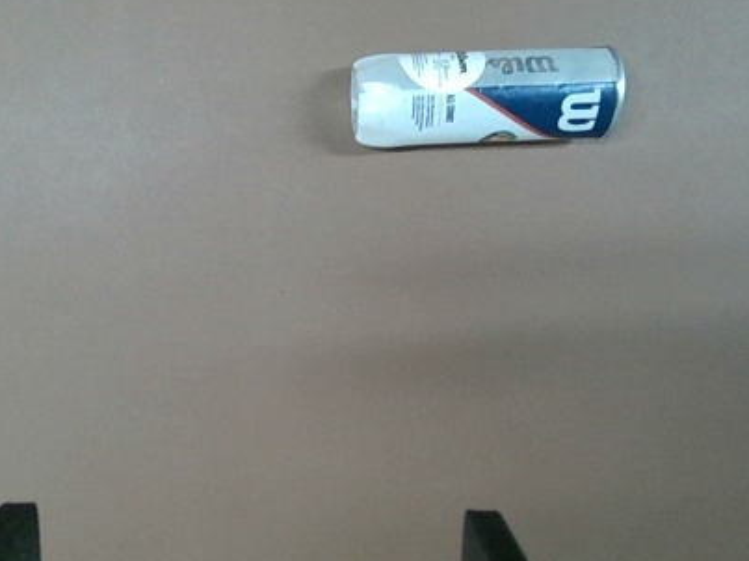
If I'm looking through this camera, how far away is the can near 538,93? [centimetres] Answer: 56.8
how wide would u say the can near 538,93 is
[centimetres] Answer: 7.2
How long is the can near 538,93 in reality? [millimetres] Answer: 216
